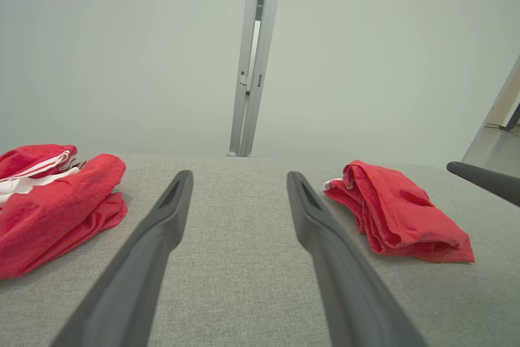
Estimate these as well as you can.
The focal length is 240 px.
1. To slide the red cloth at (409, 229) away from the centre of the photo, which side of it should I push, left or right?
left
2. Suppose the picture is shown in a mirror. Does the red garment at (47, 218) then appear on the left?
no
